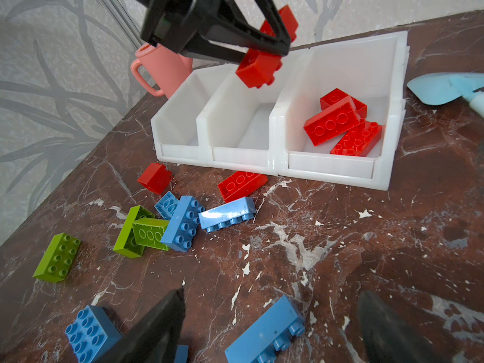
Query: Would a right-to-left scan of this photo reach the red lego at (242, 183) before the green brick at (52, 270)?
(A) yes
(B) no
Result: (A) yes
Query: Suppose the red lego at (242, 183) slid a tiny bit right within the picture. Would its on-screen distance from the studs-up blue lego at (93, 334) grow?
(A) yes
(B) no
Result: (A) yes
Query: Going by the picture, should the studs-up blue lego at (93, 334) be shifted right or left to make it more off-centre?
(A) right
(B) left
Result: (B) left
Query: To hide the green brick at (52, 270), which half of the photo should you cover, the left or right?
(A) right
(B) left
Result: (B) left
